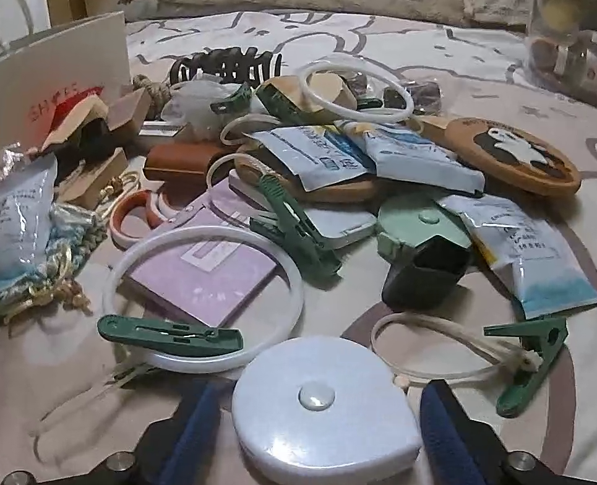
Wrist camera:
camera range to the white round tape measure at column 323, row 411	9.9 cm
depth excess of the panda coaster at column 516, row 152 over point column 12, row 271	3.6 cm
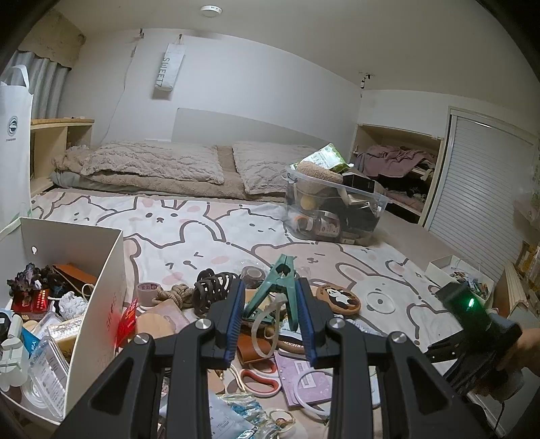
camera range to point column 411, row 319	35.2 cm
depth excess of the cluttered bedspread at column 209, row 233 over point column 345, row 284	9.7 cm
